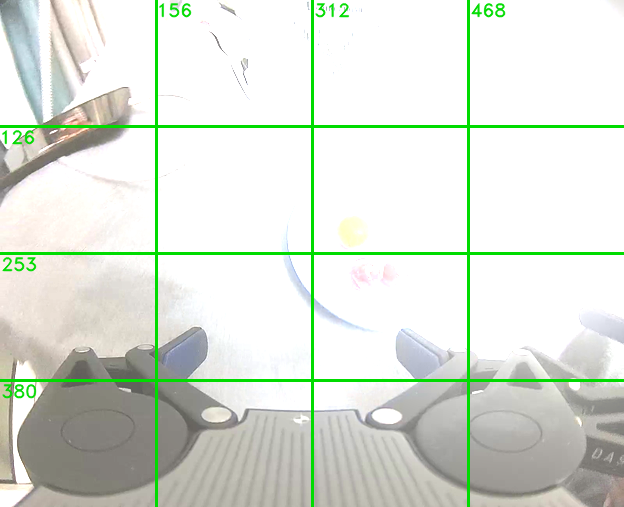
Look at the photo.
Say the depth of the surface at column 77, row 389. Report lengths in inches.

2.2 in, roughly.

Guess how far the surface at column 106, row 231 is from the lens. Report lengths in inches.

About 6.7 in from the camera.

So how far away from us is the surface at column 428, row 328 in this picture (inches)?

I'd say 10.8 in.

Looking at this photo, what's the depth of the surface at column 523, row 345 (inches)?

9.6 in.

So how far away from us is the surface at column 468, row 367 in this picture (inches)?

Somewhere near 3.1 in.

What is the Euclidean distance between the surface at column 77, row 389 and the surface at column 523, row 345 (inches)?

About 14.4 in apart.

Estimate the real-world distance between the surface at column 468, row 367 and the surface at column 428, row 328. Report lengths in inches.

Around 8.4 in, point to point.

